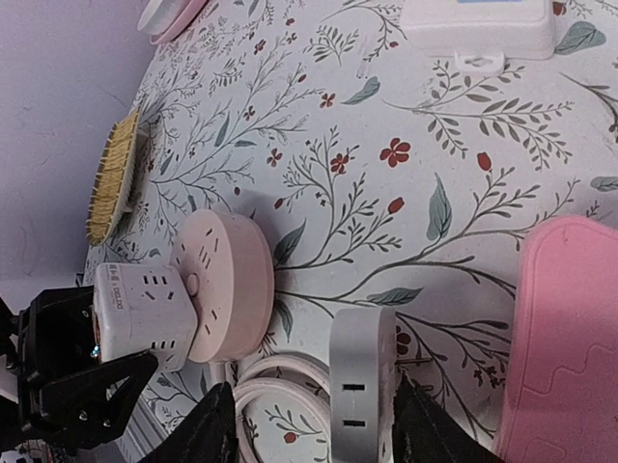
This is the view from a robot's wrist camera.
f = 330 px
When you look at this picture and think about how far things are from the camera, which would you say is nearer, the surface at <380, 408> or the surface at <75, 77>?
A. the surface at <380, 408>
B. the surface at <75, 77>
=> A
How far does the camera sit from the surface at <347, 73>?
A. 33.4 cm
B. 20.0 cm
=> B
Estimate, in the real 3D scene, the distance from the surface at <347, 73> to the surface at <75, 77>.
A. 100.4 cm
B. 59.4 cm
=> B
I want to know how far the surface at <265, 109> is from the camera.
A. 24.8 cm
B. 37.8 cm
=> A
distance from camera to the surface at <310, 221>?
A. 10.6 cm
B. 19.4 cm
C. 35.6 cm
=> B
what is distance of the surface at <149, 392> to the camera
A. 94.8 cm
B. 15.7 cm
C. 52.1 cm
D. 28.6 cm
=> D
